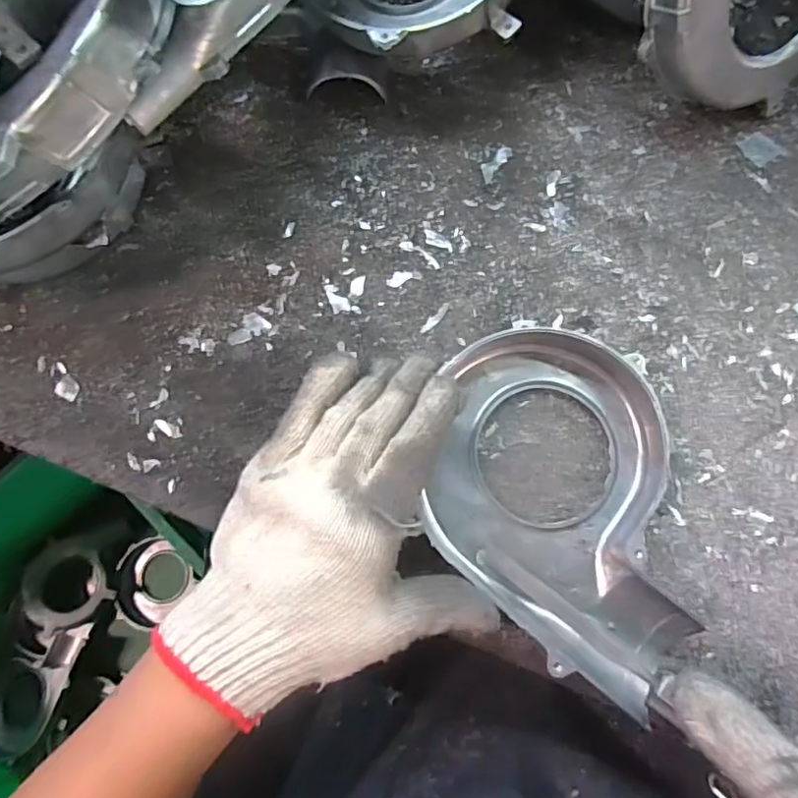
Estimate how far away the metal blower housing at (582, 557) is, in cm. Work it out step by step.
Edge pixels: (569, 332), (635, 721)
Physical size ≈ 22.6 cm
Apparent size = sqrt((635 - 569)^2 + (721 - 332)^2) = 395 px
Focal length ≈ 570 px
Depth = focal length * physical size / apparent size = 570 * 22.6 / 395 = 32.6 cm
